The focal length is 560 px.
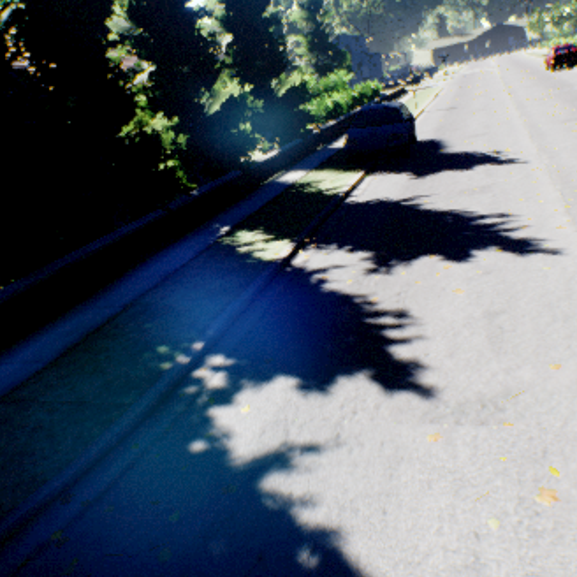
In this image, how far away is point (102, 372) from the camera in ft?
22.1

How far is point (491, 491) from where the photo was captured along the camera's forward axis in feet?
13.5

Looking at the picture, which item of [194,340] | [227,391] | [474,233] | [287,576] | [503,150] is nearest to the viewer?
[287,576]

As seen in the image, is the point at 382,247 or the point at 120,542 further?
the point at 382,247

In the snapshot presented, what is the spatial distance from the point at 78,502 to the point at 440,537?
9.12 feet

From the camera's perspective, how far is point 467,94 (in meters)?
36.2

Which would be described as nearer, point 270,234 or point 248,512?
point 248,512

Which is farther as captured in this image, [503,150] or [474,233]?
[503,150]

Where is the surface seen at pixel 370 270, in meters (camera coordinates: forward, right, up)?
(8.59, 1.19, 0.33)

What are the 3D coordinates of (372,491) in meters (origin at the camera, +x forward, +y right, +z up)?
(4.30, 0.57, -1.39)

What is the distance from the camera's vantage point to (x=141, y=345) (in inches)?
286

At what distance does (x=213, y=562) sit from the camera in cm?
392

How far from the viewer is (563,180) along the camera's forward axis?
1122 cm

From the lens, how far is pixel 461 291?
721 centimetres

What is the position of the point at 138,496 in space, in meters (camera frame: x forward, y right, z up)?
(4.65, -1.21, -1.61)

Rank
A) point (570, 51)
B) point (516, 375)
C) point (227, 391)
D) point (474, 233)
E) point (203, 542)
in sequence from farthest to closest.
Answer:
point (570, 51) > point (474, 233) > point (227, 391) > point (516, 375) > point (203, 542)

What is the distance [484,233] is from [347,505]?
20.0 ft

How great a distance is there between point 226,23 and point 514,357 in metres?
18.5

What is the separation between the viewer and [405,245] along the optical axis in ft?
30.7

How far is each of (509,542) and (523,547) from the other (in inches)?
3.1

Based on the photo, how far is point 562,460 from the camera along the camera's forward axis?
4.27 m

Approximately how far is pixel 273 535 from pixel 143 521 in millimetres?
1023

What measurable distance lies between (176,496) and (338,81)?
119 feet
